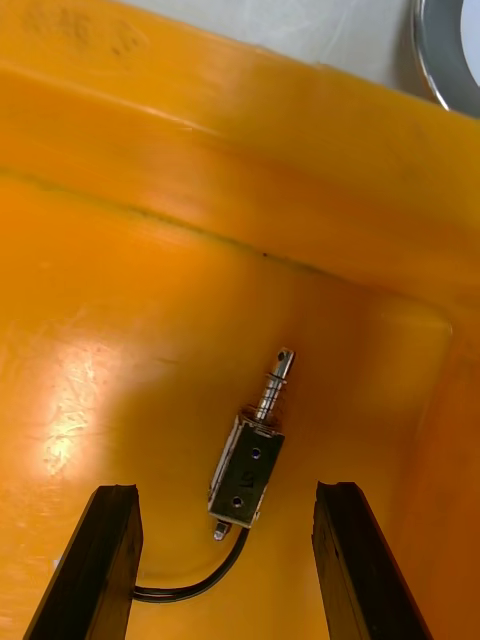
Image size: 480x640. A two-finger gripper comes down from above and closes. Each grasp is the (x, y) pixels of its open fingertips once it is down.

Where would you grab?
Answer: [[194, 422], [305, 460]]

